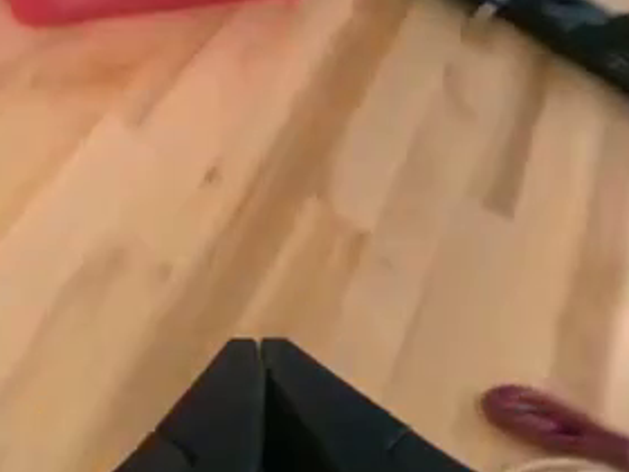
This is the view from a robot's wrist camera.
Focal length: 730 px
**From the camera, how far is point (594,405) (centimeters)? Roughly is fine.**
Approx. 47cm.

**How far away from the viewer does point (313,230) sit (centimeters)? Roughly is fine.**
Approx. 45cm.

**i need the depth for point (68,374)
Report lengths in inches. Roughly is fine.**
Approx. 13in.

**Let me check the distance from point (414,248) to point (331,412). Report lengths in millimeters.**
Approx. 401mm.

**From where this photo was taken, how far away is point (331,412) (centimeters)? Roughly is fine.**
Approx. 8cm.

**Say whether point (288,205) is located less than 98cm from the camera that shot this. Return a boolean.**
True

